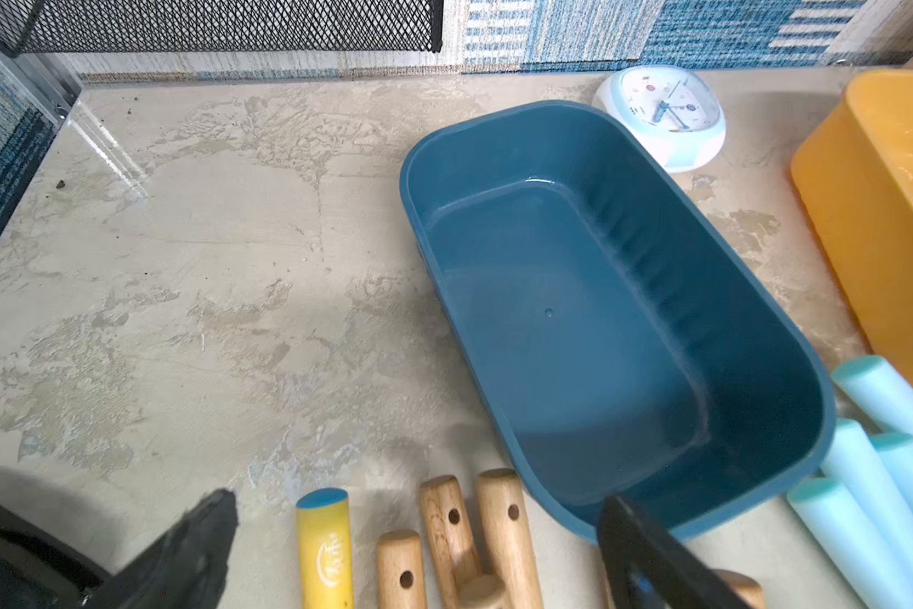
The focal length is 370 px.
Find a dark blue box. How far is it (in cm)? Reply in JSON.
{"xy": [567, 321], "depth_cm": 25.9}
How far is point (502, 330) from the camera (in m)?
0.26
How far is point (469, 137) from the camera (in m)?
0.26
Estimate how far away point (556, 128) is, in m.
0.27
